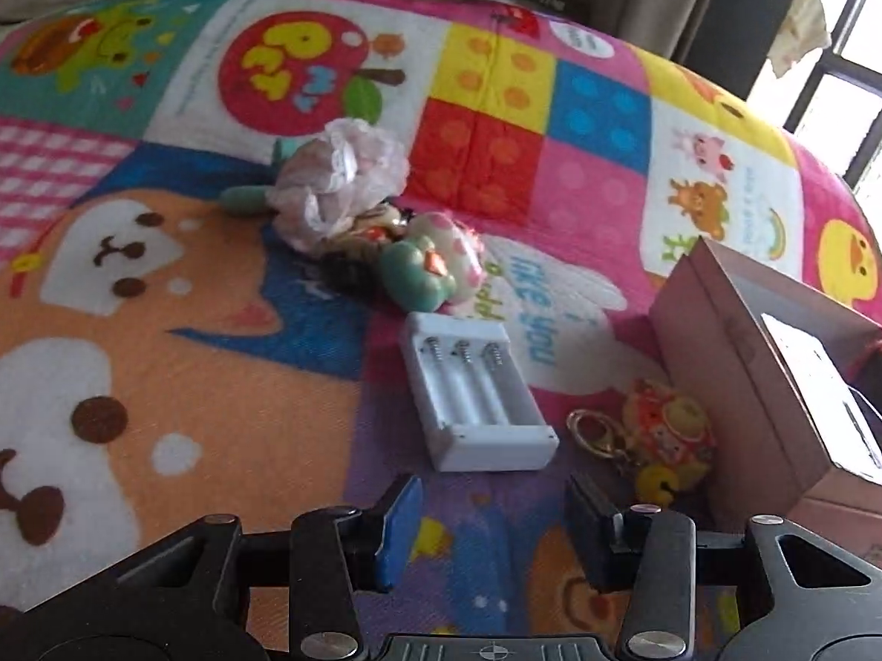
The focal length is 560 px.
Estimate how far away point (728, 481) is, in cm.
23.2
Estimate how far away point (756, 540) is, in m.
0.08
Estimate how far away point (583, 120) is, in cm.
44.0
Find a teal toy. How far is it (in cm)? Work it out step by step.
Position in the image: (413, 274)
Endpoints: (395, 243), (437, 309)
Apparent span = sqrt((437 - 395)^2 + (309 - 243)^2) = 78 px
Real span: about 3.7 cm
Depth = focal length * real span / apparent span = 560 * 3.7 / 78 = 26.6 cm
